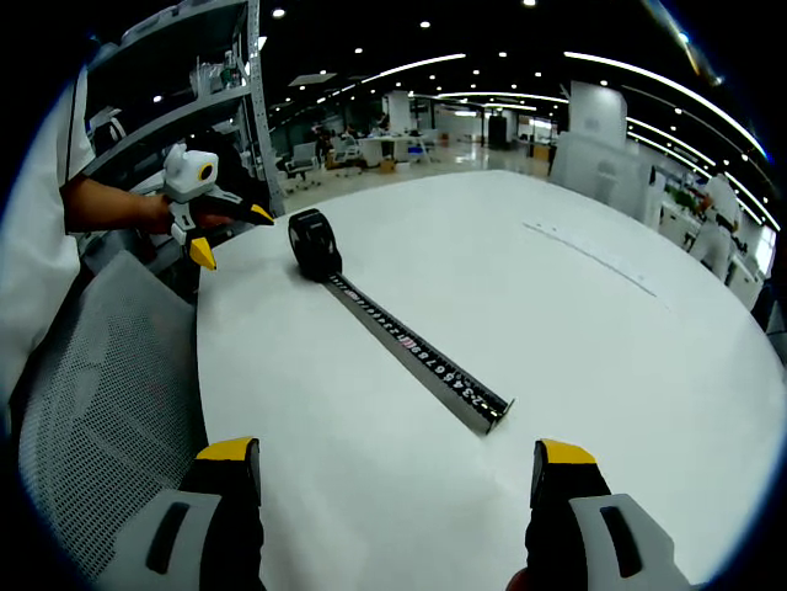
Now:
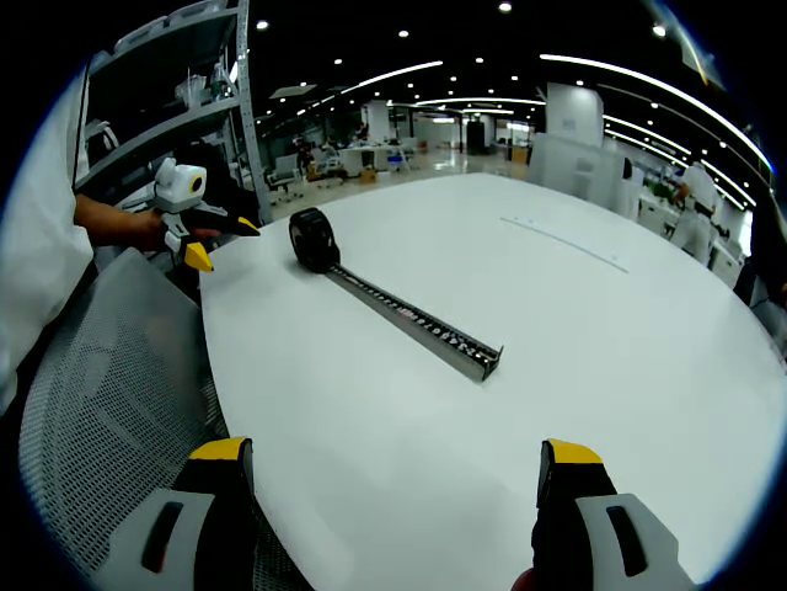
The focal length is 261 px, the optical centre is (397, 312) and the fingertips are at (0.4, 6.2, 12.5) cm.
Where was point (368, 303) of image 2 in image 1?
[367, 323]
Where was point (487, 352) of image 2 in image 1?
[495, 403]
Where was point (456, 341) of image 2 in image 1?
[462, 385]
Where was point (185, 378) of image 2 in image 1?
[175, 391]
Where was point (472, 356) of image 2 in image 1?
[478, 406]
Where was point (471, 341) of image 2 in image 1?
[479, 387]
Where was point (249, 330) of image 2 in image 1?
[242, 339]
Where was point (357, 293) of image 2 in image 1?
[355, 311]
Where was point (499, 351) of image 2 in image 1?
[509, 403]
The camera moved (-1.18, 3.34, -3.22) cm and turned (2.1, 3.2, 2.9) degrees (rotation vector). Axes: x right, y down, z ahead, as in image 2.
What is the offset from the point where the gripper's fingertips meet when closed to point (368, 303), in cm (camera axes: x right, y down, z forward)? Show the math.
In image 1: (367, 323)
Lens distortion: small
Without the rotation = (367, 323) rotated by (-2.1, -3.2, -2.9) degrees = (353, 335)
Parallax in y = 335 - 303 = 32 px
Pixels from centre = 335 - 312 = 23 px
Depth = (focal length · move down - pixels from centre · move ahead) / parallax = (261 · 3.34 - 23 · (-3.22)) / 32 = (871.74 - (-74.06)) / 32 = 945.8 / 32 = 29.6 cm
Right of the camera = (x - centre x) · depth / focal length = (368 - 397) · 29.6 / 261 = -3.3 cm
Down from the camera = (y - centre y) · depth / focal length = (303 - 312) · 29.6 / 261 = -1.0 cm
Offset = (right, down, depth) - fingertips = (-3.3, -1.0, 29.6) - (0.4, 6.2, 12.5) = (-3.7, -7.2, 17.1) cm
Would the fingertips close on that exact spot? no
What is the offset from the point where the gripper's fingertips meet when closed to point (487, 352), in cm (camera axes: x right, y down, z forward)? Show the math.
In image 1: (495, 403)
Lens distortion: too large to triangulate
Depth by eye ≈ 20.2 cm
Right of the camera ≈ 7.3 cm
Down from the camera ≈ 3.3 cm
Offset = (right, down, depth) - fingertips = (7.3, 3.3, 20.2) - (0.4, 6.2, 12.5) = (6.9, -2.9, 7.7) cm
Would the fingertips close on that exact spot? no
